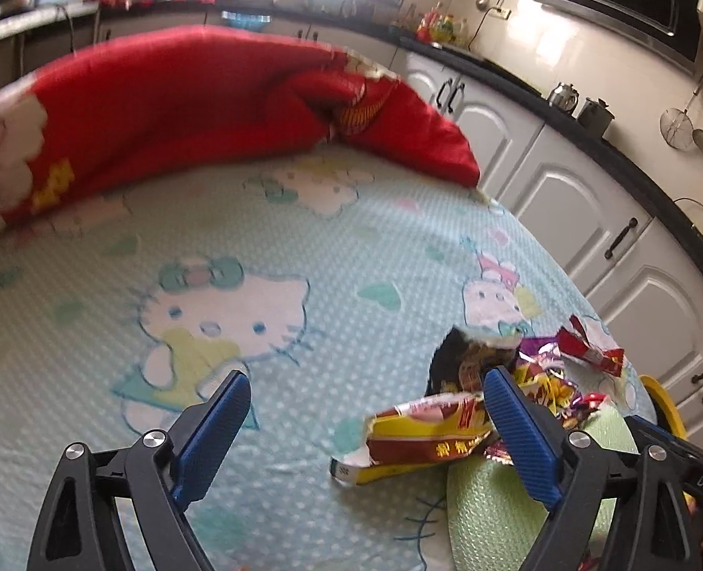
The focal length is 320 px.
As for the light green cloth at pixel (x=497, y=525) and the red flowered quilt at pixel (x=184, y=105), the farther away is the red flowered quilt.
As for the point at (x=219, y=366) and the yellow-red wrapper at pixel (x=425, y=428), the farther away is the point at (x=219, y=366).
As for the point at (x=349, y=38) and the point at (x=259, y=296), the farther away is the point at (x=349, y=38).
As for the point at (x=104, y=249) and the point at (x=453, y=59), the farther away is the point at (x=453, y=59).
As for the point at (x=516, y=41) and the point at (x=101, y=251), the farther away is the point at (x=516, y=41).
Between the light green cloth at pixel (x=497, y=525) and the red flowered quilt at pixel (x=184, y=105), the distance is 14 in.
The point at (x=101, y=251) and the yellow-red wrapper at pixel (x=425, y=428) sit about 9 in from each other.
